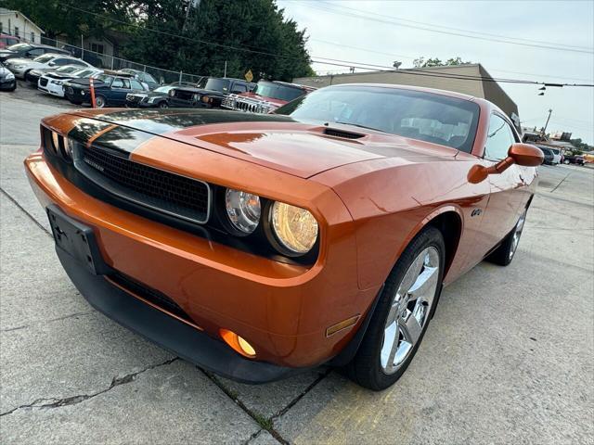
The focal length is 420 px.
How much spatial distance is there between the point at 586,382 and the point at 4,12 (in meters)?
53.0

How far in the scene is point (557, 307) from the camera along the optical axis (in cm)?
324

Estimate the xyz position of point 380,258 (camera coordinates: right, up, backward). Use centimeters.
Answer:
(29, -12, -143)

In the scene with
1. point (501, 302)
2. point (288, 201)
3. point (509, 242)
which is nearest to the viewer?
point (288, 201)

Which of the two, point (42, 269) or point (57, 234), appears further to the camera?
point (42, 269)

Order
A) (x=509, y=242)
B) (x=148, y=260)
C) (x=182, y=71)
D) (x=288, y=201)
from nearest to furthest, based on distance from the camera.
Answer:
(x=288, y=201) → (x=148, y=260) → (x=509, y=242) → (x=182, y=71)

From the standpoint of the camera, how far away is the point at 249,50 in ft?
116

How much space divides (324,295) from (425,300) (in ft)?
3.33

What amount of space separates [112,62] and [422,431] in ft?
107

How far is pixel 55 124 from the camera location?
6.26 feet

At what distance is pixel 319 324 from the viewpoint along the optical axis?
128 centimetres

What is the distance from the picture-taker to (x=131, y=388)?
169cm

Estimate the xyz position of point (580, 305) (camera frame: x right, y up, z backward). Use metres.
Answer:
(2.28, -0.67, -3.34)

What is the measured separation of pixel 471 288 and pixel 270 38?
121 ft

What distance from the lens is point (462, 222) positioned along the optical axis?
207 centimetres

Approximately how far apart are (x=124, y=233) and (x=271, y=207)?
55 cm

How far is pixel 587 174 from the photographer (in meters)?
31.5

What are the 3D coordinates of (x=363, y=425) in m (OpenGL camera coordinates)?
(0.27, -0.83, -1.70)

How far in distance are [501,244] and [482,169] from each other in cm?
172

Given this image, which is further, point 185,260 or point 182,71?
point 182,71

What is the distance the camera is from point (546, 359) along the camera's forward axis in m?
2.42

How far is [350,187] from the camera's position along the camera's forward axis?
1286 millimetres
